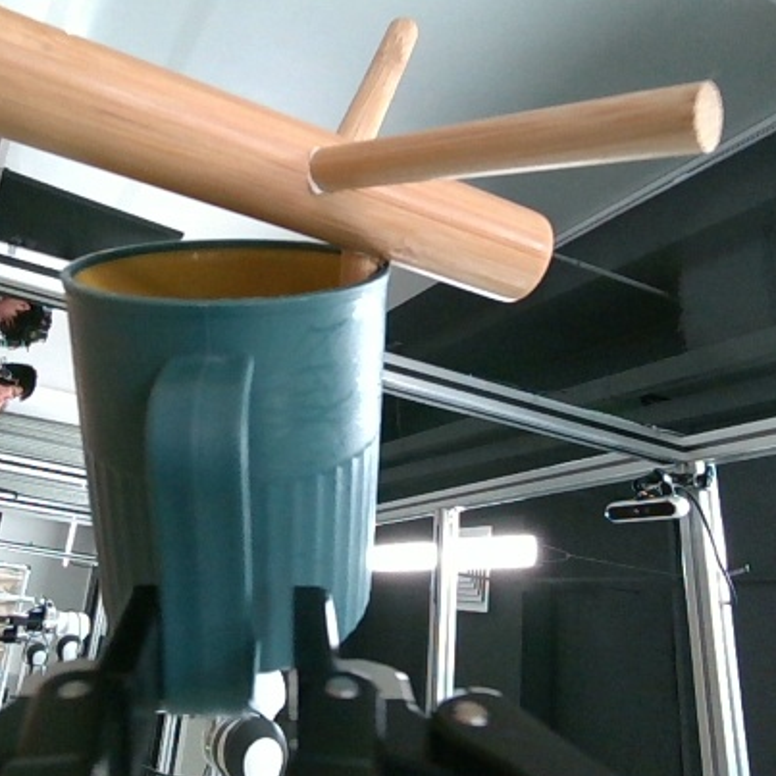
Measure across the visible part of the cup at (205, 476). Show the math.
Physical span ≈ 6.0 cm
Edge pixels: (89, 476), (376, 476)
Apparent span = 376 − 89 = 287 px
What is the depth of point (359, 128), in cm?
19.7
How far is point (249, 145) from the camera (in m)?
0.156
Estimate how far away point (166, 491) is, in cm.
12.6
